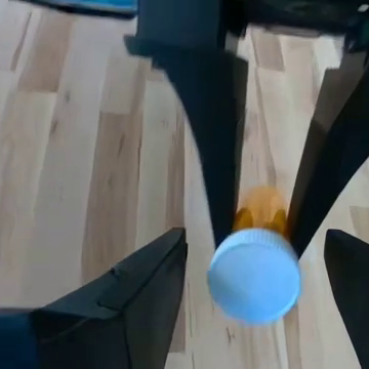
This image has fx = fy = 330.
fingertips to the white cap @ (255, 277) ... 24 mm
